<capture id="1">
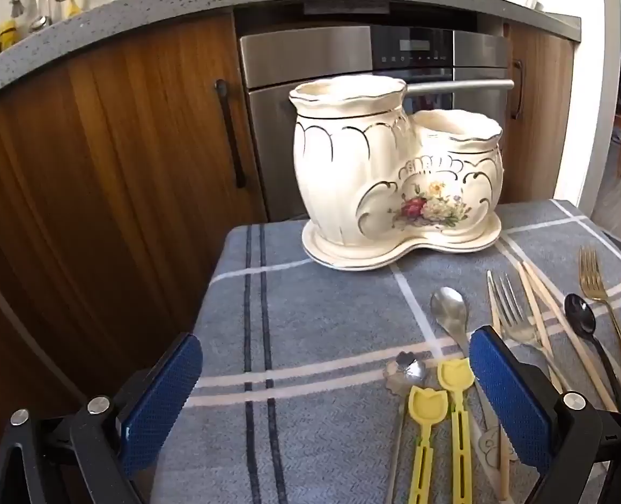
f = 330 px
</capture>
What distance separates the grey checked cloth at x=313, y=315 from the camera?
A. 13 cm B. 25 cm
B. 25 cm
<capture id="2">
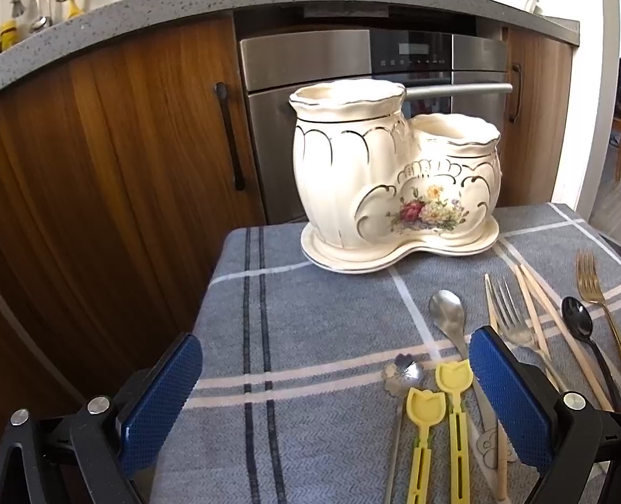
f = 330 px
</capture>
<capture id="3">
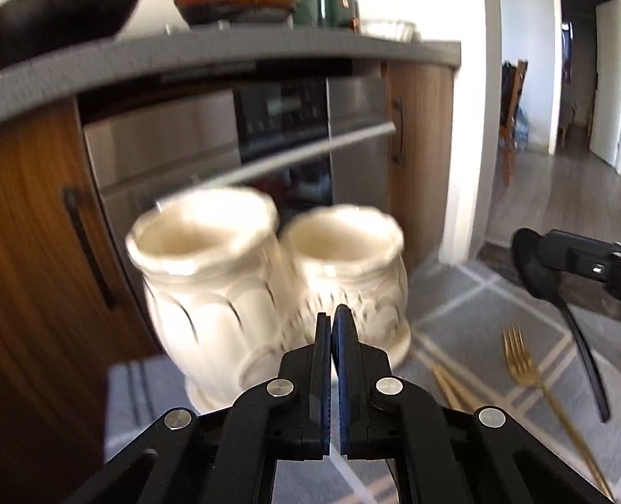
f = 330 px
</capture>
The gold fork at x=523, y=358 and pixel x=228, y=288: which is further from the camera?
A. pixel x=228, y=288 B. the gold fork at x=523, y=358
B. the gold fork at x=523, y=358
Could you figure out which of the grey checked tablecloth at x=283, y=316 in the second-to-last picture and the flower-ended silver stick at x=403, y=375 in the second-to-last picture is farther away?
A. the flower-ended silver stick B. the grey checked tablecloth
B. the grey checked tablecloth
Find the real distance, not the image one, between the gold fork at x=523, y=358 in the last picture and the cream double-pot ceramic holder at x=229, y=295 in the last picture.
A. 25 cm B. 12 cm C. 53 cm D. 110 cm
A. 25 cm
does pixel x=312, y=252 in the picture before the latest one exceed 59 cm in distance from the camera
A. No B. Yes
A. No
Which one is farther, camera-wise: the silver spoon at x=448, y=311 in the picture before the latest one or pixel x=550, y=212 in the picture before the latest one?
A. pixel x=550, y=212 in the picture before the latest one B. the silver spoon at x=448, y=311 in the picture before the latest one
A. pixel x=550, y=212 in the picture before the latest one
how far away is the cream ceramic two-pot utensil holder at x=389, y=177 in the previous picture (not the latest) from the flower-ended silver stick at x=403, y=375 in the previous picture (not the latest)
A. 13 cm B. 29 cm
A. 13 cm
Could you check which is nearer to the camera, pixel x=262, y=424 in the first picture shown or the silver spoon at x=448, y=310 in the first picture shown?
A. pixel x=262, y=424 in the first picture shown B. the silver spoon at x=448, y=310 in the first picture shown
A. pixel x=262, y=424 in the first picture shown
